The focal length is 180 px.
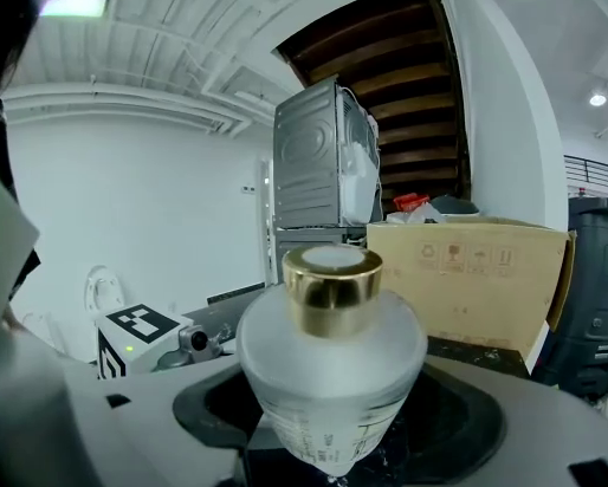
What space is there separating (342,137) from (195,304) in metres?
2.284

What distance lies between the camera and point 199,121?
6.273 feet

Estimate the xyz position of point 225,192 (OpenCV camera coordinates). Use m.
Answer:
(-1.046, -0.688, 2.316)

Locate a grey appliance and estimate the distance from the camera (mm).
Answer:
(323, 156), 869 mm

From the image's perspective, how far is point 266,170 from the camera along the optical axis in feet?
8.925

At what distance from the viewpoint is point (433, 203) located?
3.365 feet

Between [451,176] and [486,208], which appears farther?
[451,176]

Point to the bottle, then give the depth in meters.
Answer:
[331,352], 0.053 meters

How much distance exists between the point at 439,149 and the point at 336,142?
1471mm

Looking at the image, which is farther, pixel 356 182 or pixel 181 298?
pixel 181 298

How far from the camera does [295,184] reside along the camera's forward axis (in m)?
1.007

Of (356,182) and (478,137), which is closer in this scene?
(356,182)

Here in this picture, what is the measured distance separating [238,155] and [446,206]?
2554mm

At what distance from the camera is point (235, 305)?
753 mm

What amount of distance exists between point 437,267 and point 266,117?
2.541 meters

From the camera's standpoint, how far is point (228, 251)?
7.721 feet

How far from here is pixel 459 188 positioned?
5.334ft

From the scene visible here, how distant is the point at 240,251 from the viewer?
8.119 ft

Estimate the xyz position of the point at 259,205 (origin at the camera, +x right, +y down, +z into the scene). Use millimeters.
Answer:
(-660, -572, 2660)
